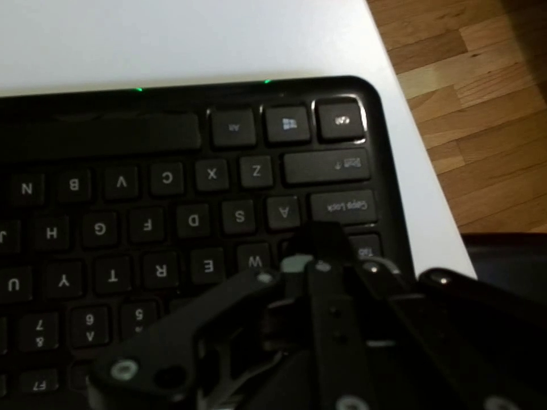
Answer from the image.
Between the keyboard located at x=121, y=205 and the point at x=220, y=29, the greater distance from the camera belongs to the point at x=220, y=29.
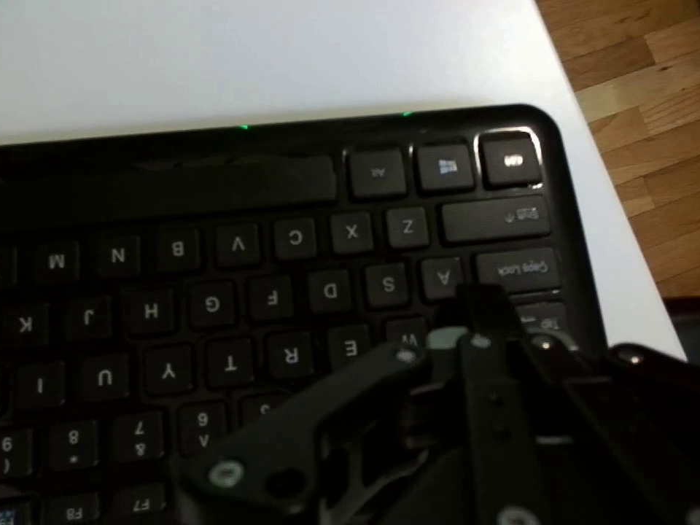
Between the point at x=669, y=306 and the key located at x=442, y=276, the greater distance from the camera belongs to the point at x=669, y=306.
